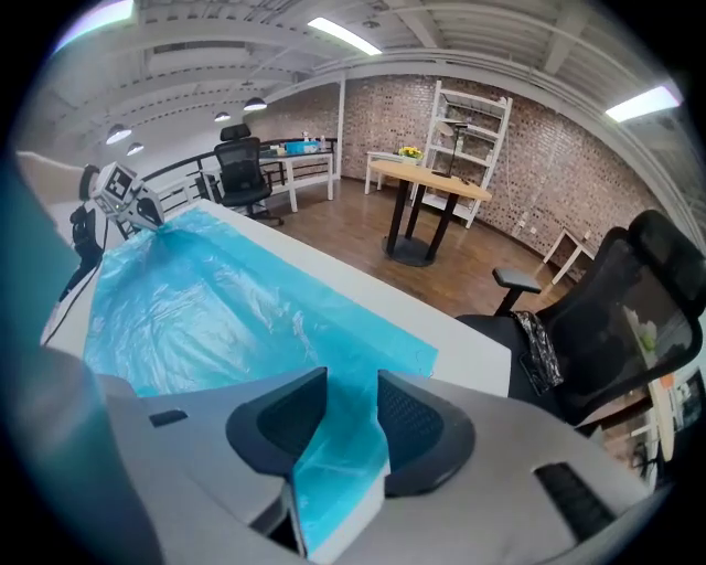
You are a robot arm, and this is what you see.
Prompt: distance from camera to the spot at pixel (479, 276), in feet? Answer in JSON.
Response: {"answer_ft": 5}

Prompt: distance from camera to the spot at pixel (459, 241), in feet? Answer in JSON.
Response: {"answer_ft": 6}

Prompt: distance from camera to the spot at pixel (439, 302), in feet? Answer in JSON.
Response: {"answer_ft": 4}

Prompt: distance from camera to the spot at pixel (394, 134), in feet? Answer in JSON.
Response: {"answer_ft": 8}

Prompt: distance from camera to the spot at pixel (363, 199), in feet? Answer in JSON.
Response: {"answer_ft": 9}

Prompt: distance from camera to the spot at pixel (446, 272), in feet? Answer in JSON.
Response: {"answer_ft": 5}

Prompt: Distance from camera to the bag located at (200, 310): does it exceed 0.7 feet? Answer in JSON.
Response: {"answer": false}

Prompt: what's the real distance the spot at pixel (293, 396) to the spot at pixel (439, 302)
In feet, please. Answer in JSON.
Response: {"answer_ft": 4}

